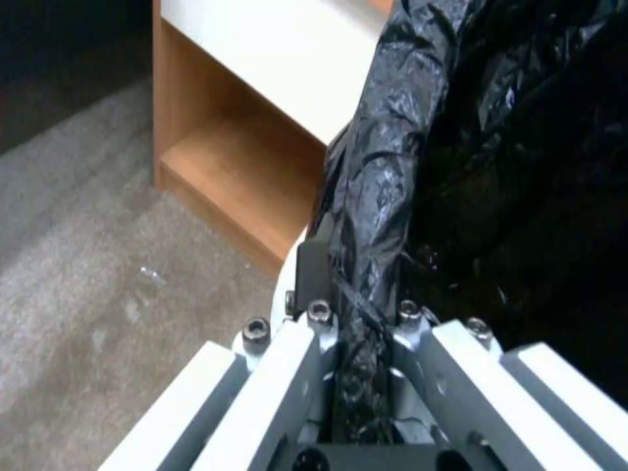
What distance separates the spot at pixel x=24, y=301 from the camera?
about 47.3 centimeters

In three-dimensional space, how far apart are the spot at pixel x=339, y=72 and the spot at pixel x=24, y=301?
about 52.0 centimeters

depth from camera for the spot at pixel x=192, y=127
about 64.9 centimeters

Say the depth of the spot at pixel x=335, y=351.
about 9.3 centimeters

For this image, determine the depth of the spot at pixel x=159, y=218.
about 62.1 centimeters

